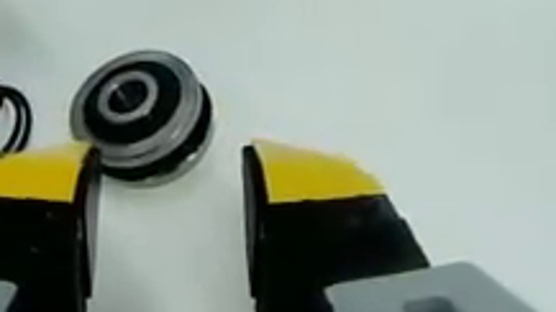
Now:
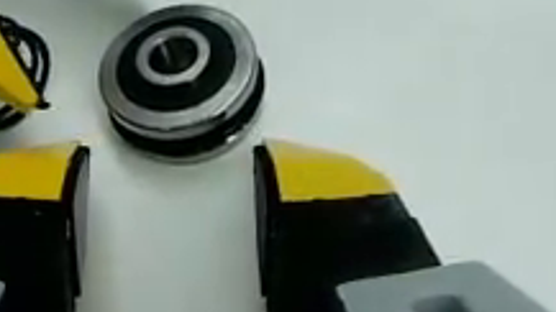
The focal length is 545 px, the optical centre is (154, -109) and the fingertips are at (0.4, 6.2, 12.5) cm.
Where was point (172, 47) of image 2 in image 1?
[127, 89]
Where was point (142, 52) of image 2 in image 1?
[102, 96]
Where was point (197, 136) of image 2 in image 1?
[156, 161]
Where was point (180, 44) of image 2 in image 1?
[133, 87]
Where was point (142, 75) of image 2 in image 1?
[103, 116]
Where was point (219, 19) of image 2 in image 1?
[165, 60]
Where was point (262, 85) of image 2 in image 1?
[209, 114]
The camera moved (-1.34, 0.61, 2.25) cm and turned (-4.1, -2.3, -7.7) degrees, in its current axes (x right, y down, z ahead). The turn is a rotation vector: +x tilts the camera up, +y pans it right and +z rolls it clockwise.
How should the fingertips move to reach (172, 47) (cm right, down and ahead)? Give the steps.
Same point in image 1: (127, 89)
Lens distortion: small
With the camera's turn undone = (127, 89) rotated by (4.1, 2.3, 7.7) degrees = (126, 42)
Parallax in x = 126 - 172 = -46 px
Pixels from centre = 126 - 154 = -28 px
Depth = (focal length × move right - pixels from centre × move ahead) / parallax = (545 × (-1.34) - (-28) × 2.25) / (-46) = (-730.3 - (-63)) / (-46) = -667.3 / (-46) = 14.5 cm
Right of the camera ≈ 0.5 cm
Down from the camera ≈ 4.3 cm
Offset = (right, down, depth) - fingertips = (0.5, 4.3, 14.5) - (0.4, 6.2, 12.5) = (0.1, -1.9, 2.0) cm
Between the fingers? no
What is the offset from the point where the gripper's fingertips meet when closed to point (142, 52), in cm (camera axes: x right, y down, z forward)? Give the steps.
Same point in image 1: (102, 96)
Lens distortion: too large to triangulate
Depth by eye ≈ 13.9 cm
Right of the camera = (x - centre x) × depth / focal length = (142 - 154) × 13.9 / 545 = -0.3 cm
Down from the camera = (y - centre y) × depth / focal length = (52 - (-109)) × 13.9 / 545 = 4.1 cm
Offset = (right, down, depth) - fingertips = (-0.3, 4.1, 13.9) - (0.4, 6.2, 12.5) = (-0.7, -2.1, 1.4) cm
Between the fingers? no
